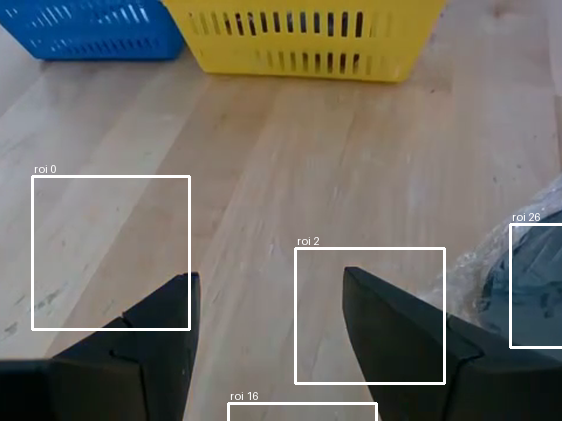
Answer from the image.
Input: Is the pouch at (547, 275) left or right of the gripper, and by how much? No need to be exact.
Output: Right 10 centimeters
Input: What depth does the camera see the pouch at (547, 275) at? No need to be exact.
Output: 14 centimeters
